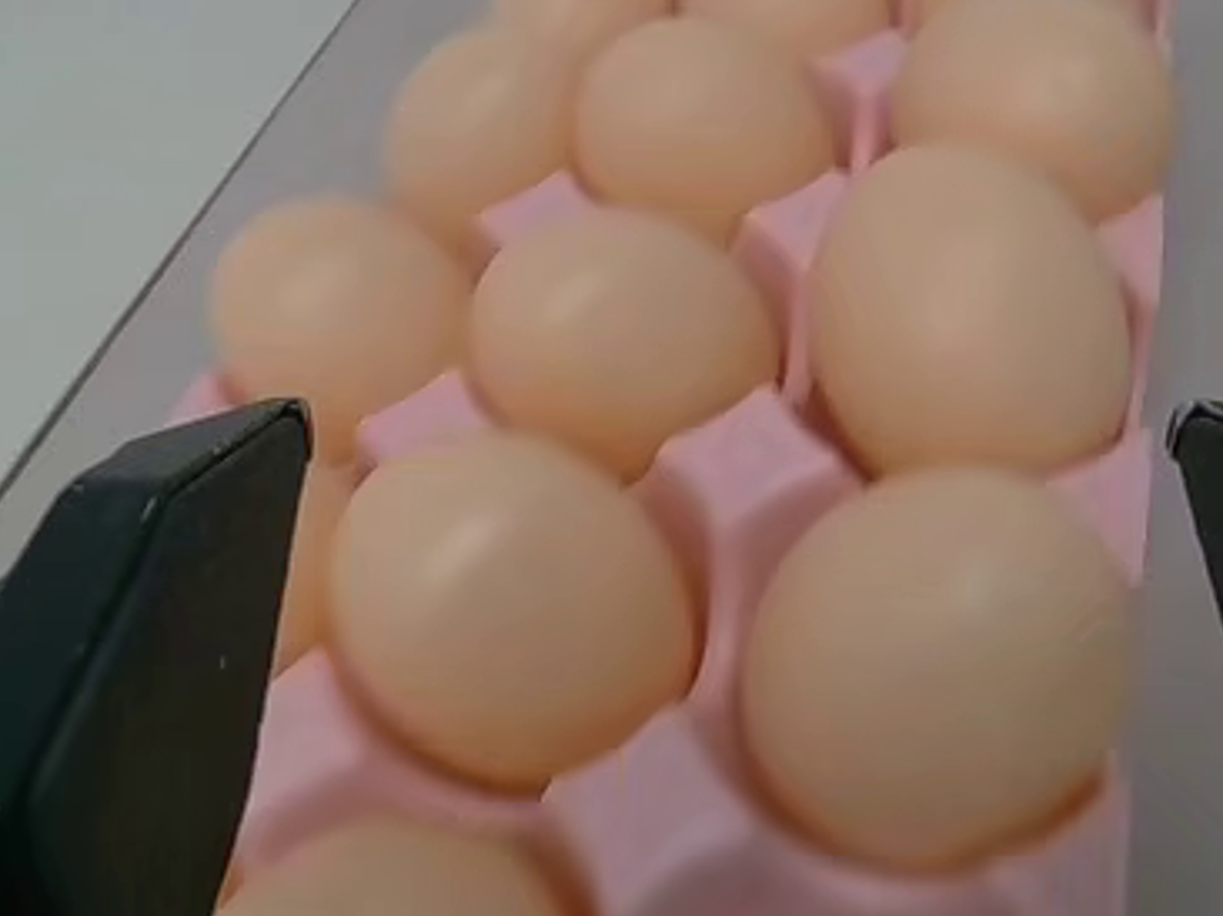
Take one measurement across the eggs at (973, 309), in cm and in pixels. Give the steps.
Physical span ≈ 3.7 cm
Endpoints: (809, 313), (1123, 306)
Apparent span = √((1123 − 809)² + (313 − 306)²) = 314 px
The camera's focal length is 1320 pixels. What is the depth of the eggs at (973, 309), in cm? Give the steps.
Distance = focal length × physical span / apparent span = 1320 × 3.7 / 314 = 15.6 cm
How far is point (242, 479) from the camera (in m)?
0.088
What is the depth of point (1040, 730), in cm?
12.5
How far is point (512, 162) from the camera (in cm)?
21.2
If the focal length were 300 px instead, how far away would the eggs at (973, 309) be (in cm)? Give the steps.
Distance = focal length × physical span / apparent span = 300 × 3.7 / 314 = 3.5 cm
